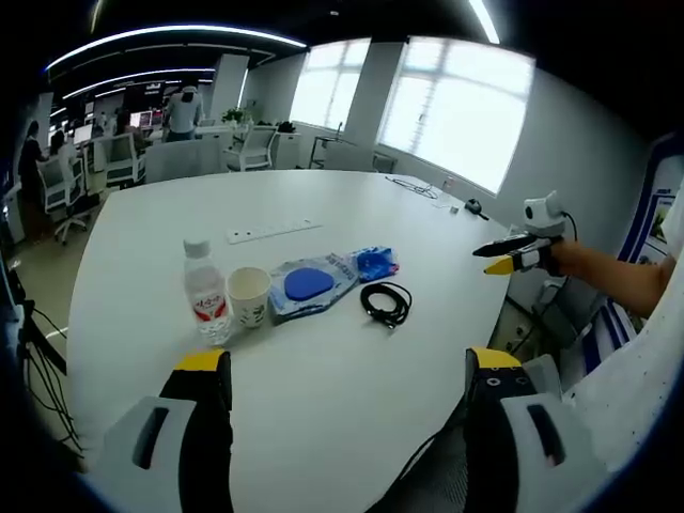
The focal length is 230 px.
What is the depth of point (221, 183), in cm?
80.1
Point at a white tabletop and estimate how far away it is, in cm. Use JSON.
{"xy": [321, 406], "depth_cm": 25.1}
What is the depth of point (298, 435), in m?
0.207
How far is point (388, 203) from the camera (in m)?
1.060
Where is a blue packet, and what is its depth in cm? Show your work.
Location: (376, 263)
Edge pixels: (371, 248), (380, 278)
Size in the image = √((380 - 371)² + (278 - 248)²) = 31 px
Actual size ≈ 8.1 cm
Distance from the camera = focal length × actual size / size in the image = 230 × 8.1 / 31 = 60.1 cm
